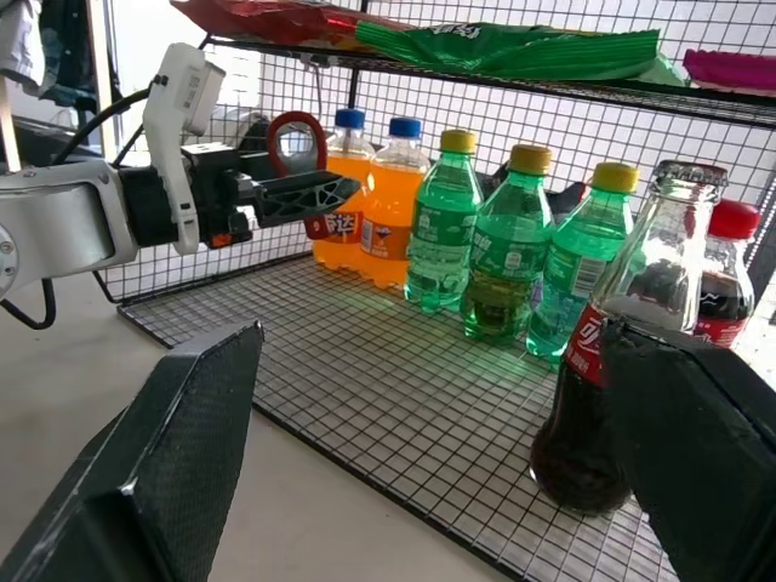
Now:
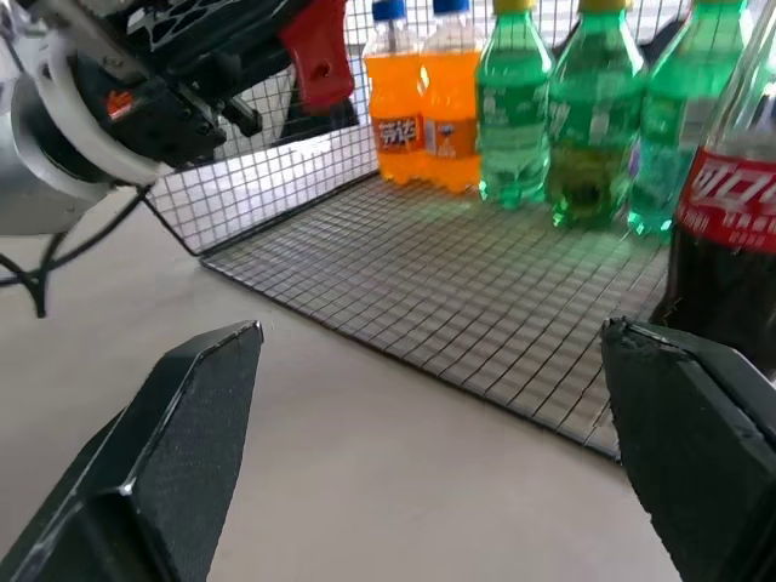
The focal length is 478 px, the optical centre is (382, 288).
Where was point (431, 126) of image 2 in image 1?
[369, 225]
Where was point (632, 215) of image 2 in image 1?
[530, 338]
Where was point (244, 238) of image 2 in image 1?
[168, 293]
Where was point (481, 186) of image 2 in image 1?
[406, 287]
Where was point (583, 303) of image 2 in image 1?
[483, 411]
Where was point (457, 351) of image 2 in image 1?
[367, 440]
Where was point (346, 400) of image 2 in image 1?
[255, 477]
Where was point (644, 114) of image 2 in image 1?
[548, 260]
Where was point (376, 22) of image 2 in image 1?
[336, 126]
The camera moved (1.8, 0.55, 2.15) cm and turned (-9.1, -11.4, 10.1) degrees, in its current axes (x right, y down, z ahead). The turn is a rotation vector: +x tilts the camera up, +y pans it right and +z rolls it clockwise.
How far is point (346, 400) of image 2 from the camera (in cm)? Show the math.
In image 1: (255, 477)
Lens distortion: small
Without the rotation = (255, 477) rotated by (9.1, 11.4, -10.1) degrees = (382, 400)
Parallax in x = 382 - 346 = 36 px
Pixels from centre = 382 - 382 = 0 px
Depth = (focal length · move right - pixels from centre · move ahead) / parallax = (478 · 1.8 - 0 · 2.15) / 36 = (860.4 - 0) / 36 = 860.4 / 36 = 23.9 cm
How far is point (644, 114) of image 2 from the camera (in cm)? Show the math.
In image 1: (548, 260)
Lens distortion: small
Without the rotation = (548, 260) rotated by (9.1, 11.4, -10.1) degrees = (655, 134)
Parallax in y = 134 - 114 = 20 px
Pixels from centre = 134 - 288 = -154 px
Depth = (focal length · move down - pixels from centre · move ahead) / parallax = (478 · 0.55 - (-154) · 2.15) / 20 = (262.9 - (-331.1)) / 20 = 594 / 20 = 29.7 cm
